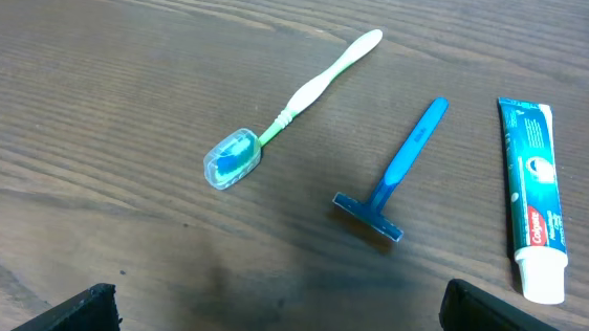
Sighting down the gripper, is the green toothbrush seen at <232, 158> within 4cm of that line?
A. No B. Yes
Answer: B
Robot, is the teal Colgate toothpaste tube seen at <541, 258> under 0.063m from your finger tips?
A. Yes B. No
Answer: B
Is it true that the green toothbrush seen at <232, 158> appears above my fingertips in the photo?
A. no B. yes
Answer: B
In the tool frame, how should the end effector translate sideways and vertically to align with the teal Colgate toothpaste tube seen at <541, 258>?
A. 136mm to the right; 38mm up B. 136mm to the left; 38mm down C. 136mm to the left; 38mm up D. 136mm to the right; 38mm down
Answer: D
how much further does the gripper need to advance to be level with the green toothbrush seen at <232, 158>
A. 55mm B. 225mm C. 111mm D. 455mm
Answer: C
